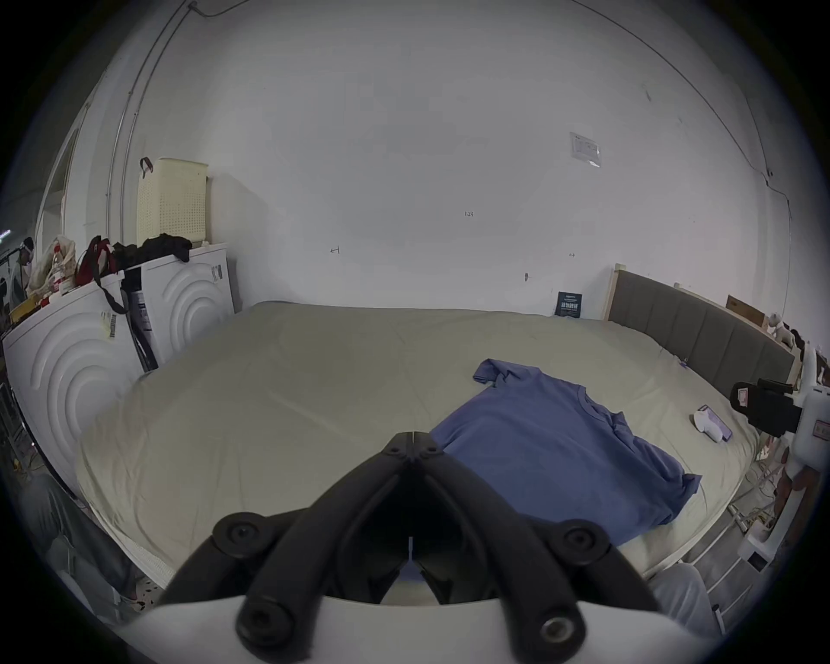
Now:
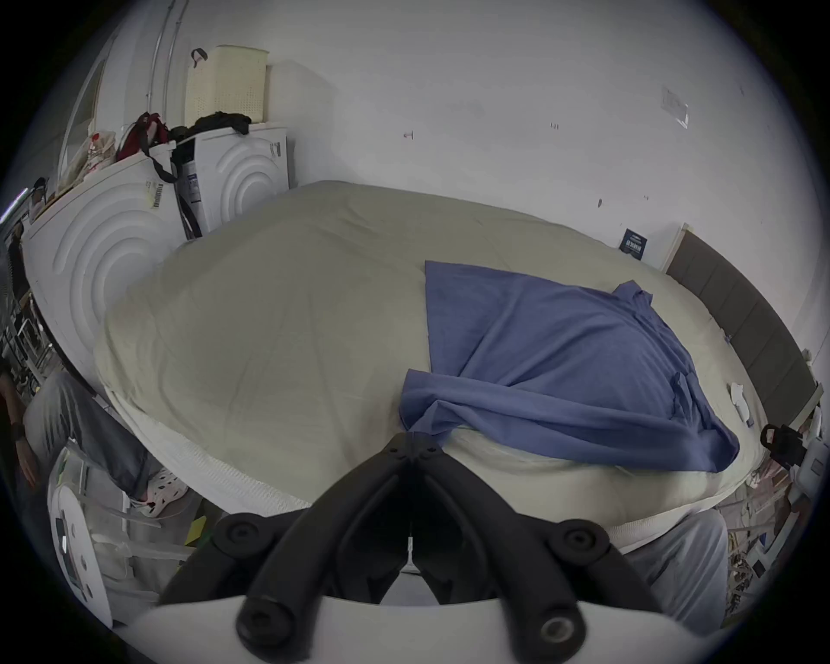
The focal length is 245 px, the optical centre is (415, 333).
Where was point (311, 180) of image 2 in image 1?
[254, 300]
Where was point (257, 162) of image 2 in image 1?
[201, 287]
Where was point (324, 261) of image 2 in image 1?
[251, 415]
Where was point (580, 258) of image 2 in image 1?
[505, 351]
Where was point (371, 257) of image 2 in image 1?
[290, 408]
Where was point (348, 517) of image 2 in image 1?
on the gripper
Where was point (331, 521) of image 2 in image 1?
on the gripper
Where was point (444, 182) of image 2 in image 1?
[374, 292]
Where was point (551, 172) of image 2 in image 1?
[473, 261]
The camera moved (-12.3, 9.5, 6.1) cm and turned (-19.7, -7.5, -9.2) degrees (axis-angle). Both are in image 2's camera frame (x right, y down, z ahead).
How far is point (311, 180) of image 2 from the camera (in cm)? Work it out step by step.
Match in image 1: (254, 300)
Lens distortion: too large to triangulate
Depth ≈ 109.0 cm
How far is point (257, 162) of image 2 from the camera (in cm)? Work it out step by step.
Match in image 1: (201, 287)
Lens distortion: too large to triangulate
Depth ≈ 72.9 cm
